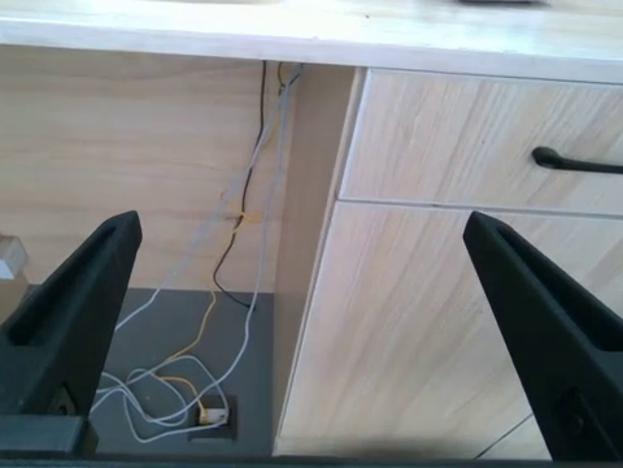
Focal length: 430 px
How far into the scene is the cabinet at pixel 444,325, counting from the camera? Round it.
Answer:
52 cm
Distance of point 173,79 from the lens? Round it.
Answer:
82 cm
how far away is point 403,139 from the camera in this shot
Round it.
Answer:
32 cm
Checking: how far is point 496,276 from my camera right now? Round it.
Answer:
13 cm
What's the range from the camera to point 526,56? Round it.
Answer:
28 cm
